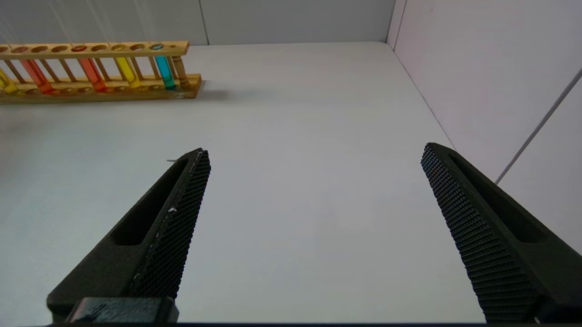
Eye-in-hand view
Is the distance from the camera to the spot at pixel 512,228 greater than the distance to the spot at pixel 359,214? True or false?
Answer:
false
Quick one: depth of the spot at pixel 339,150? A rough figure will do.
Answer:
43 cm
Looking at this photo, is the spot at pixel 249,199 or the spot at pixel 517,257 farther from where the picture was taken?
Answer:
the spot at pixel 249,199
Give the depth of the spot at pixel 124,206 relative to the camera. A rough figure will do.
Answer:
32 cm
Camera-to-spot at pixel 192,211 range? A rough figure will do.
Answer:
10 cm
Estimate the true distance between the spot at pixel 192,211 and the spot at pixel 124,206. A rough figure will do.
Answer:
27 cm
